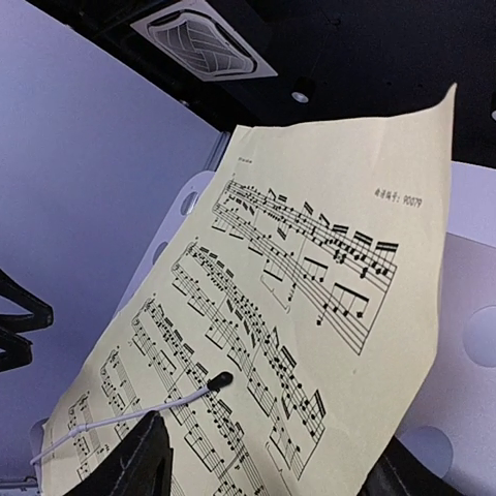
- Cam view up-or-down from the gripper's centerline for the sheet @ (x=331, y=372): Up
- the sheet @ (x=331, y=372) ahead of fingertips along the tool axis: 10 millimetres
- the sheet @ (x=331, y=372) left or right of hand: Right
